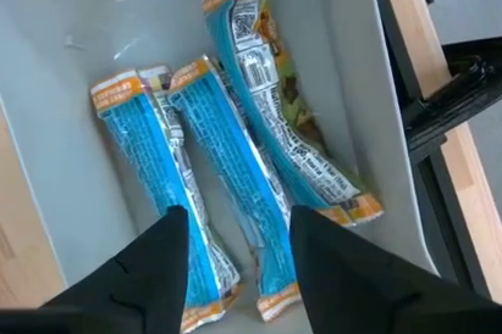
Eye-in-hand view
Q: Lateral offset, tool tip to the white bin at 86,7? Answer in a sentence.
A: The left/right gap between the gripper fingers and the white bin at 86,7 measures 7.0 centimeters to the left.
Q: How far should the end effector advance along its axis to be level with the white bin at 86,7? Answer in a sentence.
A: The white bin at 86,7 lies ahead of the gripper tips, along the gripper axis, by 10.8 centimeters.
